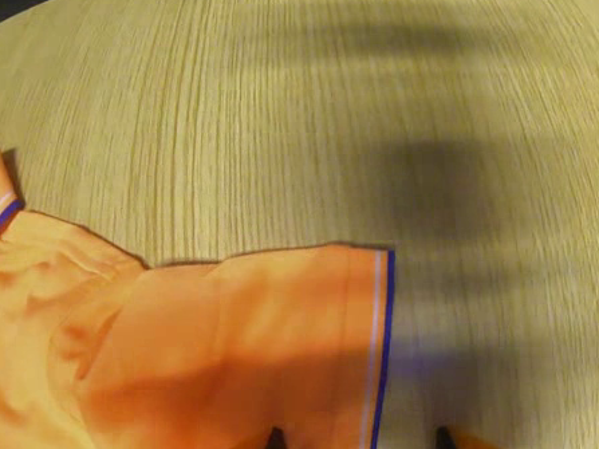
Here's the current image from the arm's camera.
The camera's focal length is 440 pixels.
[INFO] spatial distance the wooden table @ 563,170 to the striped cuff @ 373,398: 4.6 inches
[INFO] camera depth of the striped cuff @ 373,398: 4.9 inches
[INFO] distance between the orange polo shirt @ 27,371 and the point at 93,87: 6.0 inches
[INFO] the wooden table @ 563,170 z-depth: 5.4 inches
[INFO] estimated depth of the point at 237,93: 6.8 inches
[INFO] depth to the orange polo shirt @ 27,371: 5.6 inches
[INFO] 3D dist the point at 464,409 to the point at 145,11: 10.5 inches
